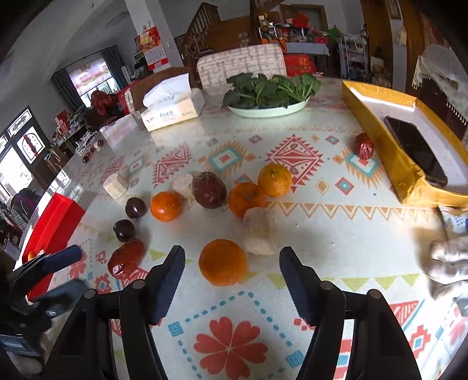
[request] the orange at (x=223, y=264), width
[reply] 1.3 inches
[request] The orange at (x=223, y=264) and the white tissue box at (x=174, y=108): distance?
[reply] 14.1 inches
[request] Give the depth of the orange at (x=223, y=264) relative to the camera.
[reply] 4.6 inches
[request] Estimate the distance from the camera to the white tissue box at (x=174, y=108).
[reply] 13.6 inches
